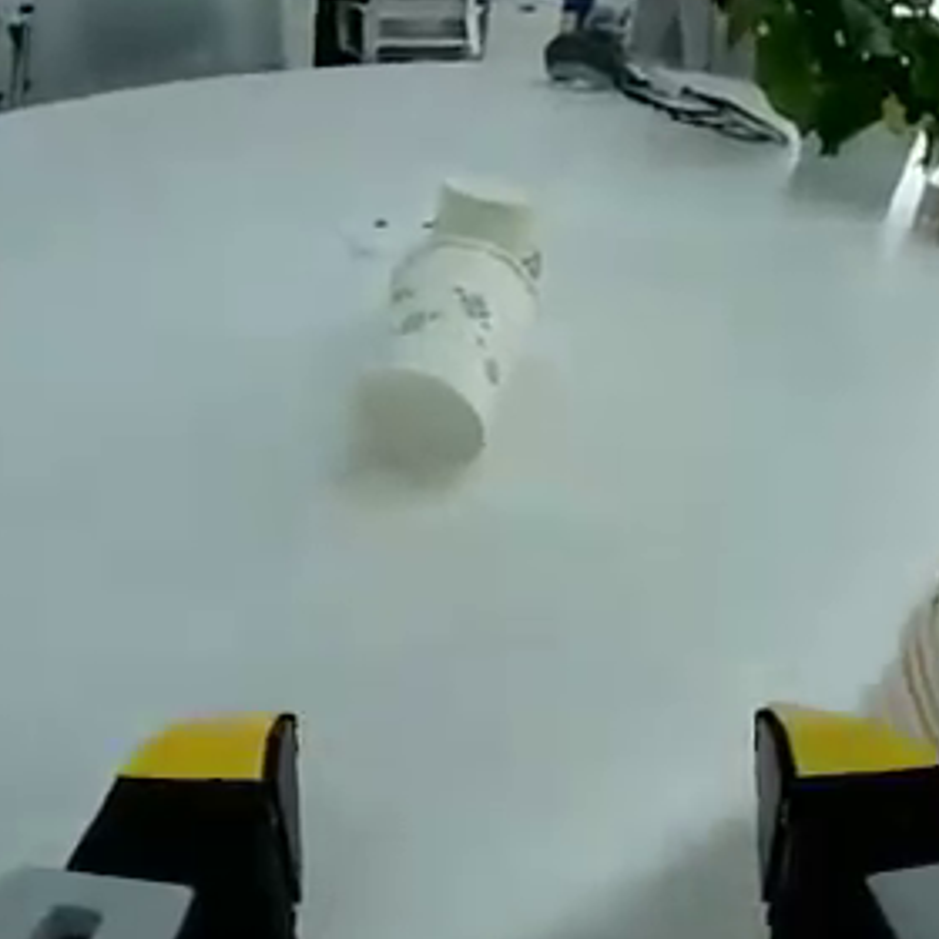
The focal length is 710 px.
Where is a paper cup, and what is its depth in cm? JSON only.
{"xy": [457, 296], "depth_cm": 29.1}
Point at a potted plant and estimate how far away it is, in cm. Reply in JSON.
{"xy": [866, 68], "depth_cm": 64.4}
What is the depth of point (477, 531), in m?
0.27
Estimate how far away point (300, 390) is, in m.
0.33
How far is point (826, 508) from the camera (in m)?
0.31
